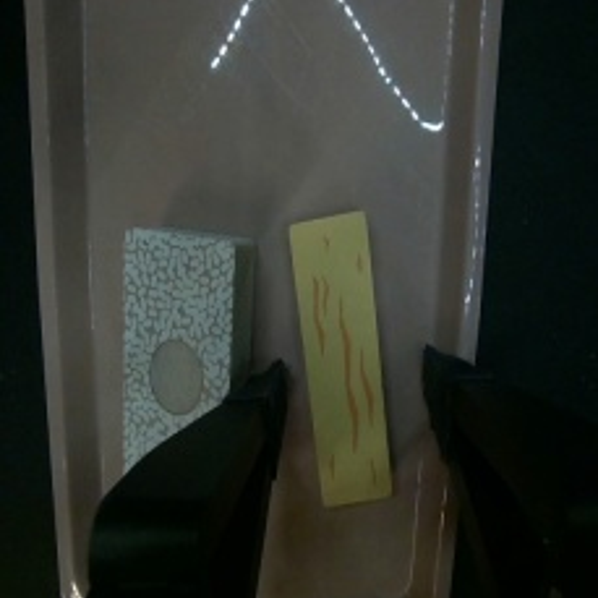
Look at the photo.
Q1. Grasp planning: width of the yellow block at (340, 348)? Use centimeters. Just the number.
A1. 2.5

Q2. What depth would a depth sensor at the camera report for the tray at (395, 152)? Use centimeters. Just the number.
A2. 14.0

